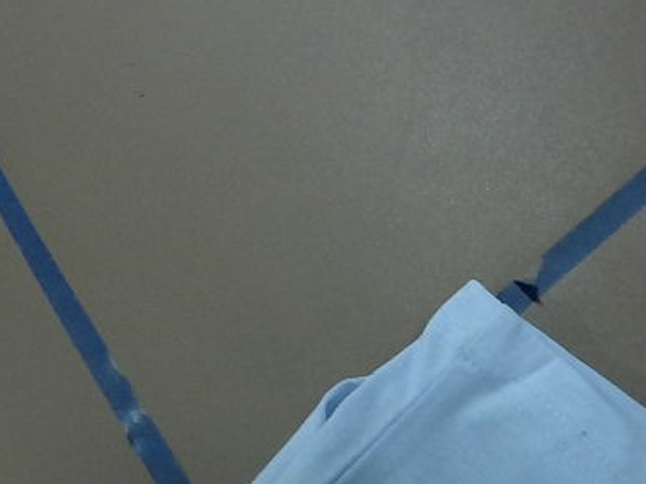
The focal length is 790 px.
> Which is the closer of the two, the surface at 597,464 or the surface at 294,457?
The surface at 597,464 is nearer the lens.
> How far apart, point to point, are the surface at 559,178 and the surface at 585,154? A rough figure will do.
Best guess: 1 centimetre.
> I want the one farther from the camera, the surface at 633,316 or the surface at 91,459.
The surface at 91,459.
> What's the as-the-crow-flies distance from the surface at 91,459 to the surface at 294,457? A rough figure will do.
That's roughly 8 centimetres.
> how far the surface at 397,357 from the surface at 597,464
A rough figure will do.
It's about 7 centimetres.
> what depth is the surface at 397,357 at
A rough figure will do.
It's 24 centimetres away.
